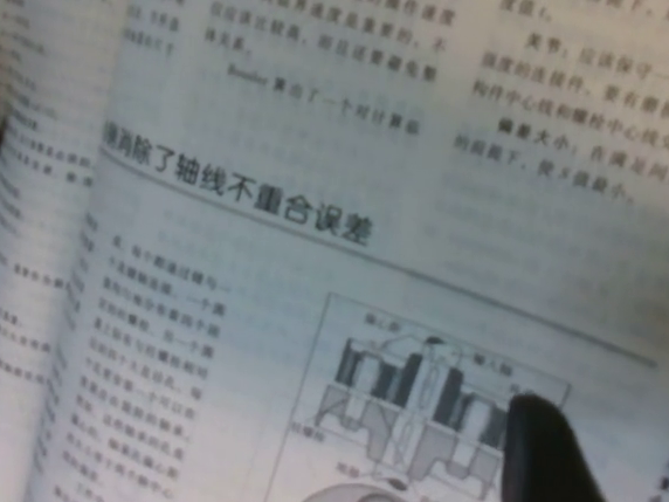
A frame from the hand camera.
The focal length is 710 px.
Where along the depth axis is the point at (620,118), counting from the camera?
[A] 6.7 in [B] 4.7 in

[B]

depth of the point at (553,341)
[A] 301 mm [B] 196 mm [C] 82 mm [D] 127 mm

[D]

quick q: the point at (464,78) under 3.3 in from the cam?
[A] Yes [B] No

[B]

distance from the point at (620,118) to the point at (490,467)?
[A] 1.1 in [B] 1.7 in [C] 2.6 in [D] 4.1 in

[C]

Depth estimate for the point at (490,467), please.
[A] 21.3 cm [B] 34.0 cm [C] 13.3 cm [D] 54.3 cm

[C]

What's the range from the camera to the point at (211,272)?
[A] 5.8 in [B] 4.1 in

[A]

